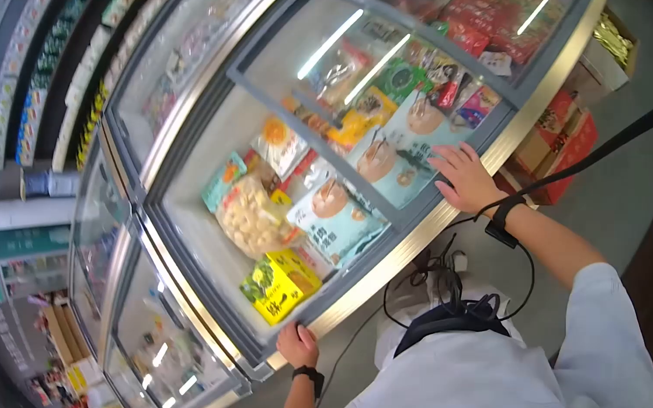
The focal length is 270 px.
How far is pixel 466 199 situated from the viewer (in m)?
0.432

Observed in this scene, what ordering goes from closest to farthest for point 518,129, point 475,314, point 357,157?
point 475,314 < point 518,129 < point 357,157

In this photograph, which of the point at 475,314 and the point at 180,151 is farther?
the point at 180,151

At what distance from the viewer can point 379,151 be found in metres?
0.714

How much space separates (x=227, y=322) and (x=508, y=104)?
92.6 cm

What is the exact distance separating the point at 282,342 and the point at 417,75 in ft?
3.044

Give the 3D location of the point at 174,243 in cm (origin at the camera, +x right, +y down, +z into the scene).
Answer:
(-50.8, 12.4, 78.5)

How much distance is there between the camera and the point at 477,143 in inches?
18.36

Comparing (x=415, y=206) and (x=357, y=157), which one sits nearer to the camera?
(x=415, y=206)

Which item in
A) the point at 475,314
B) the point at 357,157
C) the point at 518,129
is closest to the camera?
the point at 475,314

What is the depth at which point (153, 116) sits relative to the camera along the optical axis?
1145mm

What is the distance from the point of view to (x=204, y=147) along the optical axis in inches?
32.94

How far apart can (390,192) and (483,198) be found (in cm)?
27.2

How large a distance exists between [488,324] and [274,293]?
59.6 cm

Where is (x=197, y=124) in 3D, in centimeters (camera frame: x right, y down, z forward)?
(-40.5, -26.0, 75.3)

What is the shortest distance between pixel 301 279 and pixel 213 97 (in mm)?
620

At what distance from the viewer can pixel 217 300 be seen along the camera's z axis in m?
0.728

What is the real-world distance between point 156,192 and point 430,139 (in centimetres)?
92.4

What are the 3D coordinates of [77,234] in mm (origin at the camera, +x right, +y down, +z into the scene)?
(-1801, 168, 1295)

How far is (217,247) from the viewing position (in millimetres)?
857

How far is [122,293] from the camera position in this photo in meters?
0.981

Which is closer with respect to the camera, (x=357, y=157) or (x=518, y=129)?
(x=518, y=129)

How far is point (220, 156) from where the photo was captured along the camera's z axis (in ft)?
3.029
